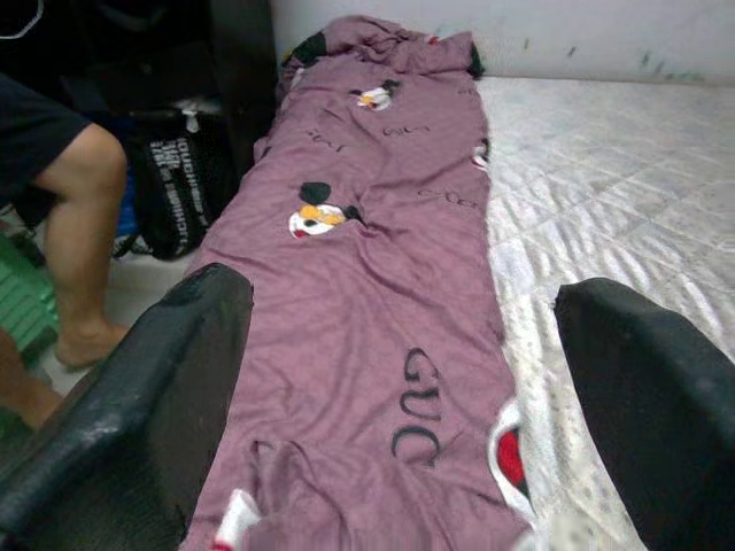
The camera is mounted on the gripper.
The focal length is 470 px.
Operator: Verify: the surface at column 641, row 349 has smaller depth from the camera than the surface at column 92, row 350.
Robot: Yes.
Operator: Verify: the surface at column 681, row 303 has smaller depth from the camera than the surface at column 201, row 364.
Robot: No.
Operator: Verify: the surface at column 502, row 375 has smaller depth from the camera than the surface at column 325, row 24.
Robot: Yes.
Operator: Looking at this photo, what's the depth of the surface at column 507, row 123 (centimetres)? A rough figure will do. Number only.
Robot: 101
Operator: I'm wondering how far the surface at column 201, row 364 is from the surface at column 502, row 375. I need it in centimetres. A rough figure will do. Number only.
Robot: 44
